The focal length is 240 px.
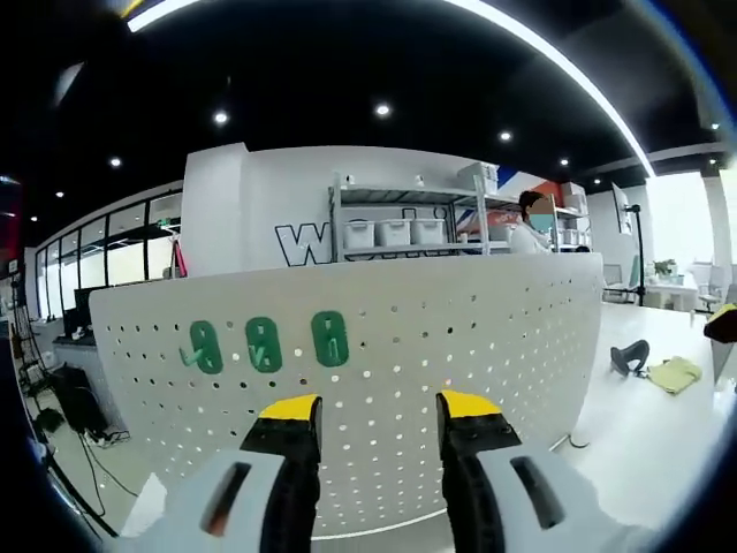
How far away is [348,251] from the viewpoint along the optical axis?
2042mm

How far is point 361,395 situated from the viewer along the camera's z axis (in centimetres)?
18.7

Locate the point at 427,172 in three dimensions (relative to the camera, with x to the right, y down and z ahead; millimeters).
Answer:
(675, -1396, 2827)

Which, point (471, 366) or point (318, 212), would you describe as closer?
point (471, 366)

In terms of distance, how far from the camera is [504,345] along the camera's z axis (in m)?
0.222

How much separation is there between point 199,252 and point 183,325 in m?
2.440

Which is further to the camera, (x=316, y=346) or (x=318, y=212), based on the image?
(x=318, y=212)

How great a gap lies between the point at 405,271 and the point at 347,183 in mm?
1966

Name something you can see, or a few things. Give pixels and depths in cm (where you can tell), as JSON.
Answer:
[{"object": "yellow cloth", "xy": [675, 373]}, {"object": "white table", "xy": [645, 444]}, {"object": "white pegboard", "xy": [380, 380], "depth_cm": 19.0}]

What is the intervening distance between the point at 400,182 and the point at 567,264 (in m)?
2.751

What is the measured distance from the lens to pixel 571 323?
0.847ft

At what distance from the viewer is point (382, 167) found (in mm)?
2676

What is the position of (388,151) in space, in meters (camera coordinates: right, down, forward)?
(0.171, -1.602, 2.687)

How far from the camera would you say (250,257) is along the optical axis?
2.344 m

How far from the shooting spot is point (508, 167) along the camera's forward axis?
3.190 metres

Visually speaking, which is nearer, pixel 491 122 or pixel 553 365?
pixel 553 365

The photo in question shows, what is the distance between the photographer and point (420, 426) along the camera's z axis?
0.204m

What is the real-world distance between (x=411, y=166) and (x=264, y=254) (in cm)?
202.6
